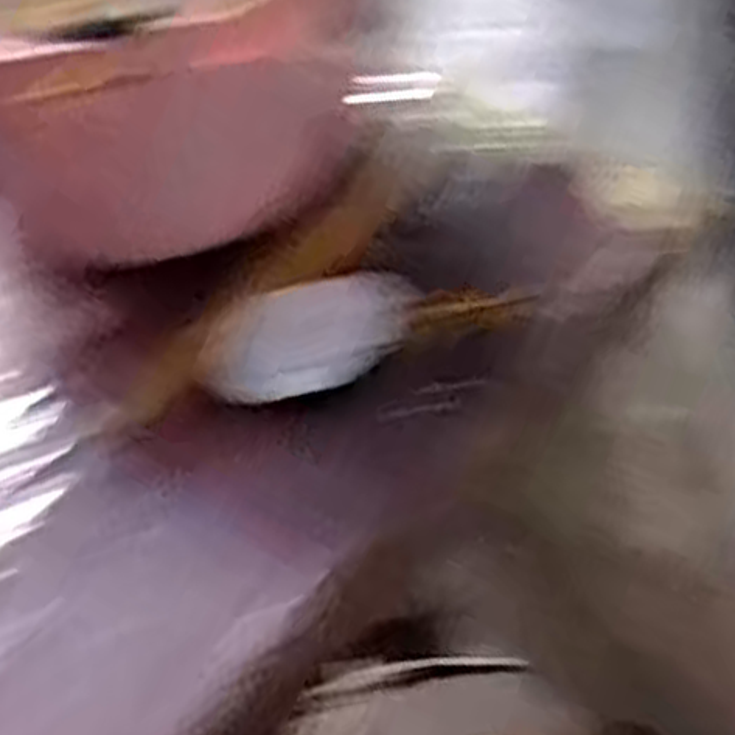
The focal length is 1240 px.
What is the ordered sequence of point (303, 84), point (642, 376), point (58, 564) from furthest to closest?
point (642, 376), point (303, 84), point (58, 564)

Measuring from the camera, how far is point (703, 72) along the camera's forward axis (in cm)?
73.8

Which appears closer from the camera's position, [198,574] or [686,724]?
[198,574]

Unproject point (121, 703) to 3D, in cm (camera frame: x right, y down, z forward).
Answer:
(-8.7, 11.9, 44.5)

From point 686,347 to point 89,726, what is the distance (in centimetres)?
40.9

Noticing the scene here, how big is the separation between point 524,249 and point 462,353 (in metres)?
0.103

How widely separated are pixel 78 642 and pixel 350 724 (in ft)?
2.485

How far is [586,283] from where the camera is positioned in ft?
1.845

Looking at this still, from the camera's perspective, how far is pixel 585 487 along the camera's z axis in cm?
63.5

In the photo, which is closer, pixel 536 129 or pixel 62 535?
pixel 62 535

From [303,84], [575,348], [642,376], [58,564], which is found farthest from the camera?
[642,376]

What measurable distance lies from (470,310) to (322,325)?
0.065 m

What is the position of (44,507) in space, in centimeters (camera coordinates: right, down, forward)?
(-12.8, 5.5, 49.1)

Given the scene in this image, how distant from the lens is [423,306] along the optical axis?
0.545m

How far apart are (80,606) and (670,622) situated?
0.314m

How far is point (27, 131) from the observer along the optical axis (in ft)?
1.788

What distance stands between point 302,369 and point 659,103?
1.034 feet

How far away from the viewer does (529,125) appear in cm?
62.9

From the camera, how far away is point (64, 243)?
603 mm

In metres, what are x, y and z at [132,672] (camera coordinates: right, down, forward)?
(-0.085, 0.110, 0.455)

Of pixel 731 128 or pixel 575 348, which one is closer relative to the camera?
pixel 575 348

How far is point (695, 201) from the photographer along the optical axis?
0.612 meters

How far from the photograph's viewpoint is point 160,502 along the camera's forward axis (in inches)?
20.11
